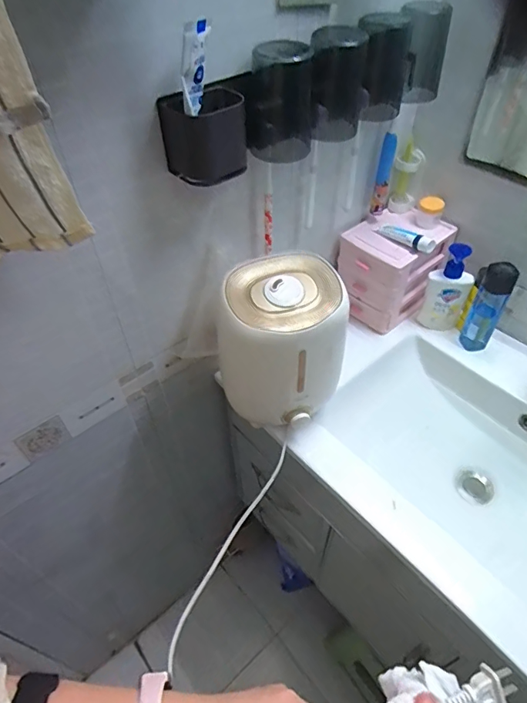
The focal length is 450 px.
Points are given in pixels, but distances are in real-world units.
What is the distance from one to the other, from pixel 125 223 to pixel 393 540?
57.2 cm

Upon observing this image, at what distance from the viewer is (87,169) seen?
1.452 feet

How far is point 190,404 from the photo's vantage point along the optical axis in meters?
0.79

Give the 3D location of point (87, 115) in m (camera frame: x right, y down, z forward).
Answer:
(-0.160, -0.214, 0.407)

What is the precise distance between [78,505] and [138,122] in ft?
1.96

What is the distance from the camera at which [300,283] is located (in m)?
0.56

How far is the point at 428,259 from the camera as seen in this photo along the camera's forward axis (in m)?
0.79

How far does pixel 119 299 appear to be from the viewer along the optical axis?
57.0 cm

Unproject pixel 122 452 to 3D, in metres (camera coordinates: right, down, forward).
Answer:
(-0.232, 0.165, 0.736)

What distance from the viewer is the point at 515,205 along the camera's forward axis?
71.3cm

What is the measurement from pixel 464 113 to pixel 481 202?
0.16 meters

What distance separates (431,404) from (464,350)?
0.373ft

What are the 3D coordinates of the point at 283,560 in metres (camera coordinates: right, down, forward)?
(0.060, 0.611, 1.309)

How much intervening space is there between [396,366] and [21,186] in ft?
2.08

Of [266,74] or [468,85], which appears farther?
[468,85]

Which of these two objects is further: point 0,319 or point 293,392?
point 293,392

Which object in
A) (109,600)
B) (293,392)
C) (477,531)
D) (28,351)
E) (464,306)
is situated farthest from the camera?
(109,600)

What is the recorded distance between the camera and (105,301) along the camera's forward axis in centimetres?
55.7

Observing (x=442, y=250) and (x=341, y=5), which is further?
(x=442, y=250)

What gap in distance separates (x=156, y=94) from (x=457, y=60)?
20.50 inches

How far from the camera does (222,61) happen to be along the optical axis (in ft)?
1.48

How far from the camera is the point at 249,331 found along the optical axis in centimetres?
53.0

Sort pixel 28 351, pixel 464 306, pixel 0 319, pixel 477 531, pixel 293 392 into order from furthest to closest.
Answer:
pixel 464 306, pixel 477 531, pixel 293 392, pixel 28 351, pixel 0 319
